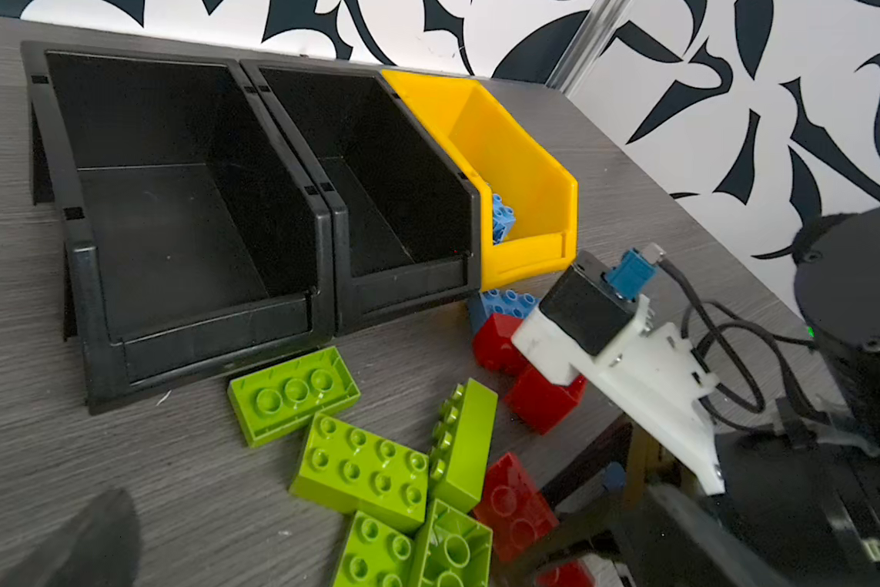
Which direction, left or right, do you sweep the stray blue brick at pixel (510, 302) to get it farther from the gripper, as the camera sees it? right
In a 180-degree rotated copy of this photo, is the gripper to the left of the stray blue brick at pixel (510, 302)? no
